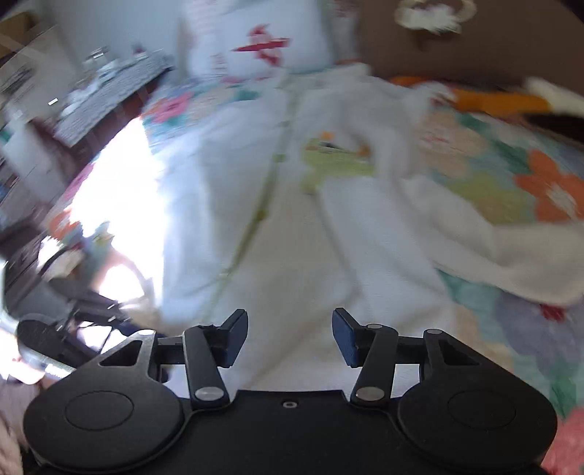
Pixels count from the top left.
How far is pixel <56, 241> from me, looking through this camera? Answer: 52.9 centimetres
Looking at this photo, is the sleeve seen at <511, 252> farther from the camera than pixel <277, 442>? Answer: Yes
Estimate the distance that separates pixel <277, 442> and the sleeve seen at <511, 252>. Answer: 30.3 centimetres
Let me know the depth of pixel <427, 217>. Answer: 29.1 centimetres
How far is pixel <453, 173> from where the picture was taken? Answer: 31.8 centimetres
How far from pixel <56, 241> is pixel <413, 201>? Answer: 80.5 centimetres
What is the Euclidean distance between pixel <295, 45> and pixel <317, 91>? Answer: 16.9 centimetres
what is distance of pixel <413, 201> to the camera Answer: 31.0 centimetres
